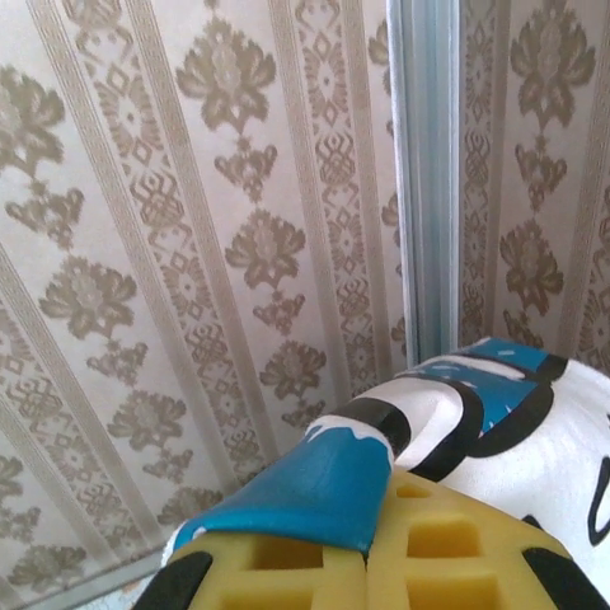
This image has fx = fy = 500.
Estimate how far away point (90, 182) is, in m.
0.340
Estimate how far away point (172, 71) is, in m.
0.327
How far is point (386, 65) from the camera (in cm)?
38.1
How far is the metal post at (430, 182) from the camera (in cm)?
43.5
